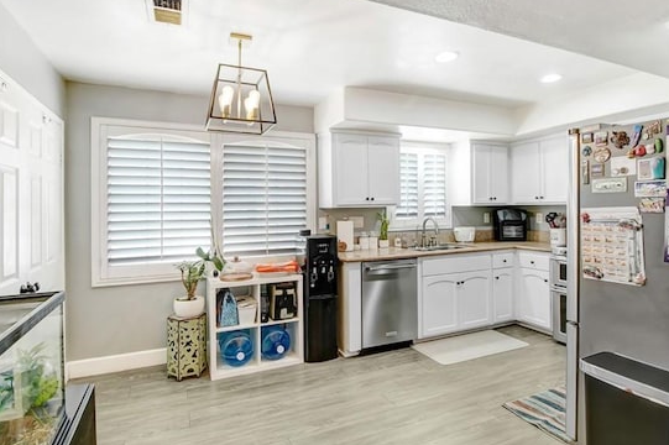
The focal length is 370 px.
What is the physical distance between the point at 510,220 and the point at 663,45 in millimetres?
3006

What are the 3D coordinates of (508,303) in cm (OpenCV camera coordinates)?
(203, 95, 431)

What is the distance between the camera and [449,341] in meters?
3.89

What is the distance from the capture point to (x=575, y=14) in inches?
65.2

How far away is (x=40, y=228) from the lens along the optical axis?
7.96 feet

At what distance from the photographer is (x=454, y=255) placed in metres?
3.97

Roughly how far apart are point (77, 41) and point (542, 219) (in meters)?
4.98

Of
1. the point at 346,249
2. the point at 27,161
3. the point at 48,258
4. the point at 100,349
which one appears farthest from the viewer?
the point at 346,249

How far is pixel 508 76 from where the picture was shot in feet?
10.4

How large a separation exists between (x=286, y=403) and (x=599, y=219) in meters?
2.28

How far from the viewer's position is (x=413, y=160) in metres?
4.60

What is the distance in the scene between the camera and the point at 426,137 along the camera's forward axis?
434 centimetres

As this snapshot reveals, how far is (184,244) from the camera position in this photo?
3.43 m

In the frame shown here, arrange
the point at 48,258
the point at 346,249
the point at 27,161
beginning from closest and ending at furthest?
the point at 27,161 < the point at 48,258 < the point at 346,249

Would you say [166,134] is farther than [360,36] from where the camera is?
Yes

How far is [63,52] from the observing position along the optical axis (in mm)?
2554

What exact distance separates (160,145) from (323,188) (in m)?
1.60

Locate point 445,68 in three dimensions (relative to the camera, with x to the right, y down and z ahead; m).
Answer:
(0.89, -1.23, 2.99)

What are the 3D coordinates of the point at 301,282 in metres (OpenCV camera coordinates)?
(-0.31, 0.56, 3.43)

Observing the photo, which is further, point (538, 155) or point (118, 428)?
point (538, 155)

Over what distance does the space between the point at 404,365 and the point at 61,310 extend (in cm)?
275

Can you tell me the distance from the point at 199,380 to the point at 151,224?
4.70 feet
